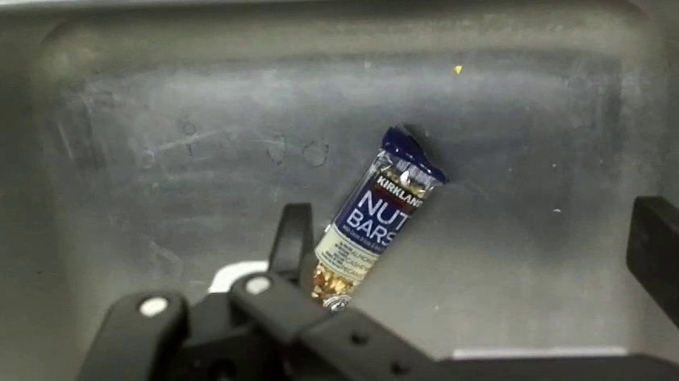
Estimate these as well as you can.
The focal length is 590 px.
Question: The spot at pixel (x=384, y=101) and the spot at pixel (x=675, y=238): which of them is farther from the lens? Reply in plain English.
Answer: The spot at pixel (x=384, y=101).

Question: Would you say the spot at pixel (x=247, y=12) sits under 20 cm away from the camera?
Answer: No

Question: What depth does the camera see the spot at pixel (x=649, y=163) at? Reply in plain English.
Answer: Around 32.9 cm.

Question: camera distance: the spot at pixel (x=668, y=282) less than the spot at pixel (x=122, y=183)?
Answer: Yes

